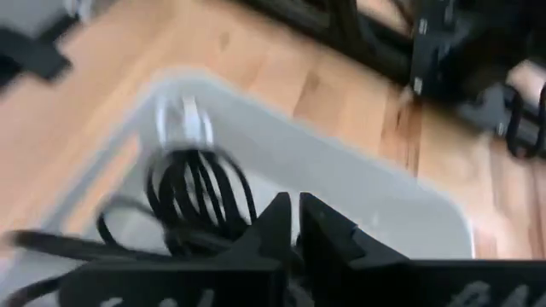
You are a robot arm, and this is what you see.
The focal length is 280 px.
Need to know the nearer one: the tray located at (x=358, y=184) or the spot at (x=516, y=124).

the tray located at (x=358, y=184)

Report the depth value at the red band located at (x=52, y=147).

red band not visible

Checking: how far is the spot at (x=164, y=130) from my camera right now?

9.0 inches

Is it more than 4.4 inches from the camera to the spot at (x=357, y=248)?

nope

